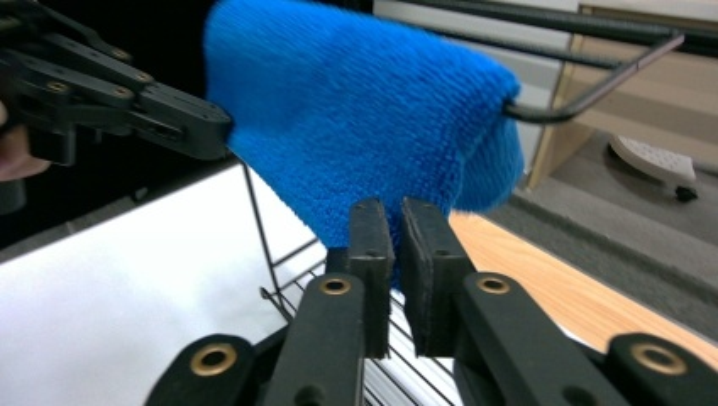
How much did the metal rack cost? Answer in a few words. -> Can't tell from the photo.
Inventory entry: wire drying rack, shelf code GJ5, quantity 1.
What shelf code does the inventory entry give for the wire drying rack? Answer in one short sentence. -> The shelf code is GJ5.
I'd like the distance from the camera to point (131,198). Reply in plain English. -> Relative to the camera, point (131,198) sits at a depth of 143.5 cm.
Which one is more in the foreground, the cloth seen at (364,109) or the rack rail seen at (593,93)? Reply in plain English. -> From the camera's viewpoint, the closer of the cloth seen at (364,109) and the rack rail seen at (593,93) is the rack rail.
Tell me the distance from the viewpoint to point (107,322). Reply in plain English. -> By my estimate, point (107,322) is 35.5 cm from the camera.
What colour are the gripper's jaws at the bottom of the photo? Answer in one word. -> Black
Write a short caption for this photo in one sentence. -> A gripper holds the lower edge of a blue towel hanging on a dark metal rack.
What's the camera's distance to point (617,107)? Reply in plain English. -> Point (617,107) has a depth from the camera of 113.1 cm.
